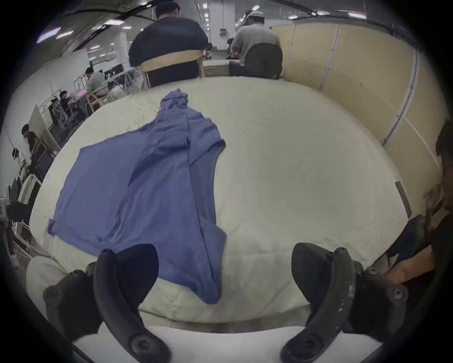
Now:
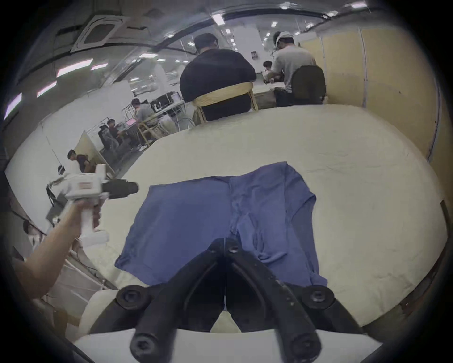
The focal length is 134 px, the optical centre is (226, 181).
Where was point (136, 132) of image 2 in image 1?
[85, 104]
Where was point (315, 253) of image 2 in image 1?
[213, 199]
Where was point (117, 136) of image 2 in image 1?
[67, 108]
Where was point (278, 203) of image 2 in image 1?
[182, 148]
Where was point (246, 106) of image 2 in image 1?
[193, 73]
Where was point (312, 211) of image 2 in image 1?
[218, 156]
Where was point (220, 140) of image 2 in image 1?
[152, 100]
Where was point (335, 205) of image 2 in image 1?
[249, 153]
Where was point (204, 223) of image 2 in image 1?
[112, 172]
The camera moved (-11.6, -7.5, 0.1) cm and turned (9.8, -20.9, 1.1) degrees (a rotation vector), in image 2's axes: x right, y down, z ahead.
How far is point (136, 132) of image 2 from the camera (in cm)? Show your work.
In image 1: (85, 104)
Lens distortion: too large to triangulate
Estimated depth ~ 290.2 cm
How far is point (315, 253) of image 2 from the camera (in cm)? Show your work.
In image 1: (213, 199)
Lens distortion: too large to triangulate
Estimated depth ~ 20.0 cm
